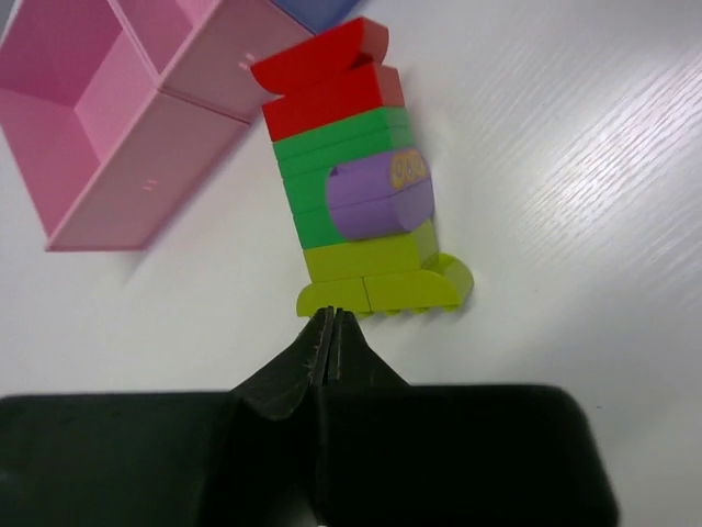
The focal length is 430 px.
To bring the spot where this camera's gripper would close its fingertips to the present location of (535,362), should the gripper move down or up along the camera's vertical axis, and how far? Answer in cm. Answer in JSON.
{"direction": "down", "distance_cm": 3.0}

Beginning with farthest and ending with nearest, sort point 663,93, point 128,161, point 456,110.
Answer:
point 128,161 > point 456,110 > point 663,93

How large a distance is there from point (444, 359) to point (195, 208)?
216 mm

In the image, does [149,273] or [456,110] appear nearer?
[456,110]

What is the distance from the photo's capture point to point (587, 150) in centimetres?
20.0

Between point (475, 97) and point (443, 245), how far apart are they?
0.08 metres

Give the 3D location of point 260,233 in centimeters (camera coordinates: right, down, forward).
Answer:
(-6.5, -2.1, 29.7)

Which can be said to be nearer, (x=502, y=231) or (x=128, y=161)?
(x=502, y=231)

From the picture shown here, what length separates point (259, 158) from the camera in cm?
29.6

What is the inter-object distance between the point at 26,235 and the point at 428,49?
0.46m

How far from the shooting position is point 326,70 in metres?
0.20

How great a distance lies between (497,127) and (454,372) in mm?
131

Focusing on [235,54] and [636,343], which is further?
[235,54]

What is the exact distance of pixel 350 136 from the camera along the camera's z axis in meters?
0.20

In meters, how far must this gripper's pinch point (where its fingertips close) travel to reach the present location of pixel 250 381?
0.07

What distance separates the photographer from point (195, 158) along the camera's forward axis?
0.30 metres

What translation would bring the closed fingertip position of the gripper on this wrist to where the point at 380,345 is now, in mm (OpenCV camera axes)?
(21, 29, 105)

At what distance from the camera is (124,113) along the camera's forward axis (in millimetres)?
365

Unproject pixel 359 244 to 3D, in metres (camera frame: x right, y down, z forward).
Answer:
(0.002, -0.010, 0.215)

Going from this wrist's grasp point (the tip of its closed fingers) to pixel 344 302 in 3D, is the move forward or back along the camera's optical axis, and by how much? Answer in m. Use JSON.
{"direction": "forward", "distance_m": 0.080}

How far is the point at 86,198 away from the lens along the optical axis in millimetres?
271

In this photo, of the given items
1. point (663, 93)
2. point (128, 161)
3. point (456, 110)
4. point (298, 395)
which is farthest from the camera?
point (128, 161)

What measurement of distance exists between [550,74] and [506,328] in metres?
0.13

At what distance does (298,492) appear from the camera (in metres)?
0.06

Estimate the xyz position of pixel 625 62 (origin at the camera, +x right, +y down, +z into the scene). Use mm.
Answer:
(122, -91, 192)

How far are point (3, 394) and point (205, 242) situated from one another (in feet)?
1.22

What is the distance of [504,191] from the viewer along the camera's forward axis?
0.22 m
